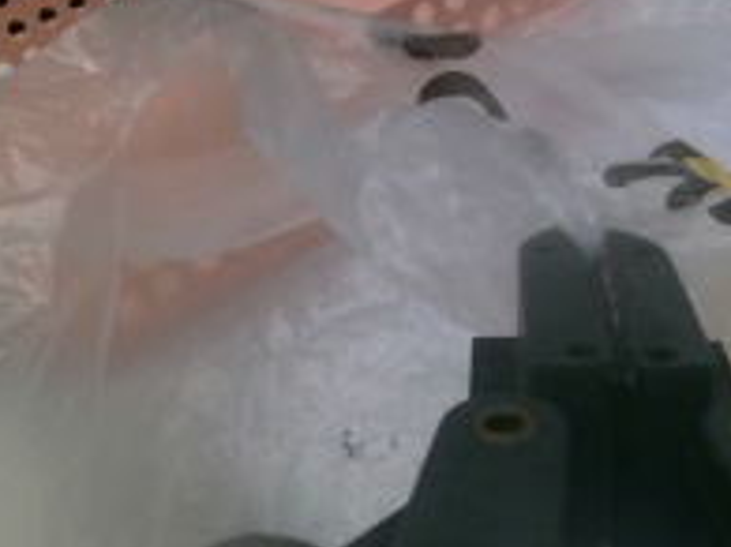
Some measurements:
**From the viewpoint of this shot, is the point at (564,350) under 30 millimeters away?**
No.

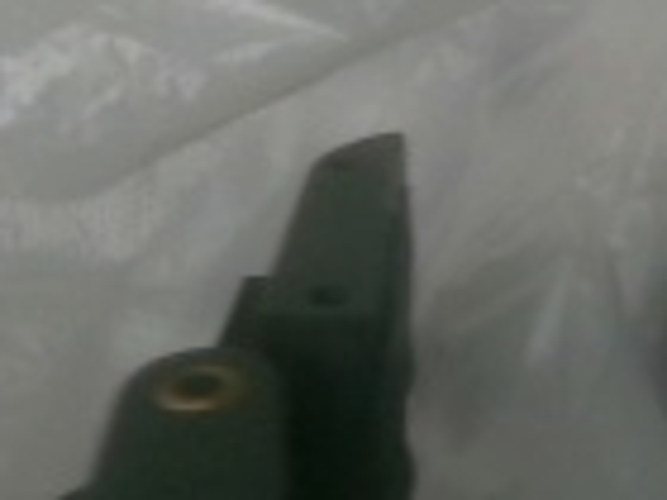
**From the viewpoint of this shot, is the point at (11,154) under 300 millimeters away?**
Yes.

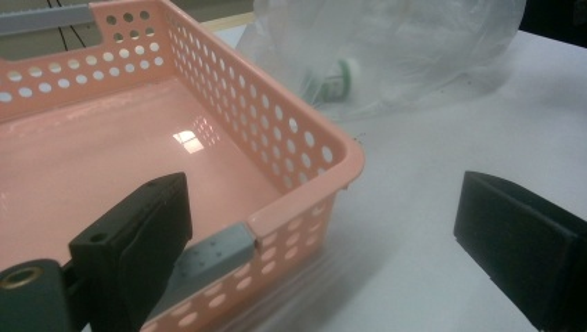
**From the viewpoint of this shot, is the point at (65,238) under 140 millimeters away?**
No.

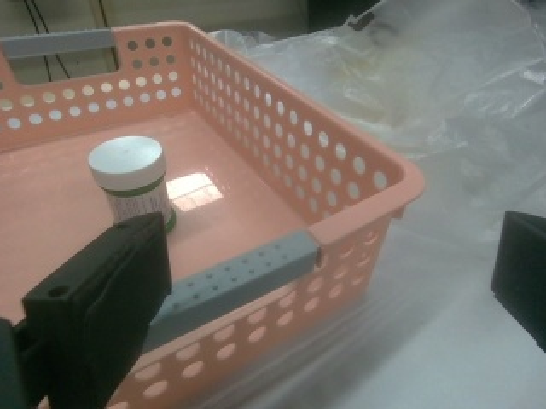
**From the viewpoint of this shot, is the point at (449,224) under 100 millimeters away?**
No.

